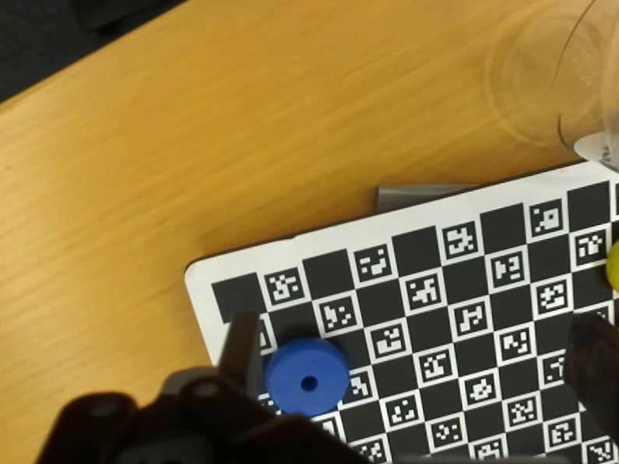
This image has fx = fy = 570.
spatial distance the spot at (68, 441) to the spot at (33, 253) (centimeters): 18
the spot at (33, 253) z distance from camera (centimeters): 25
viewer distance to the spot at (184, 180) (centimeters): 25
the spot at (505, 86) distance to camera (centimeters): 26
farther from lens, the spot at (68, 441) or the spot at (560, 75): spot at (560, 75)
camera distance the spot at (258, 5) minus the spot at (80, 438) (centimeters): 14
line length the spot at (258, 5) to the spot at (560, 75) (centimeters): 14
3D dist the spot at (80, 438) to the spot at (184, 180) (centimeters): 17
